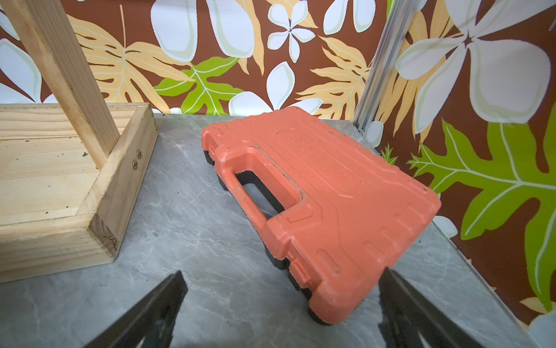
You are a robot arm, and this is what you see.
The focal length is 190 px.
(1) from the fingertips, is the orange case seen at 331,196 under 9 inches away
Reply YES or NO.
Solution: YES
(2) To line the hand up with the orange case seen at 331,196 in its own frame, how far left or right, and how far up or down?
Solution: 2.0 inches to the right / 0.9 inches down
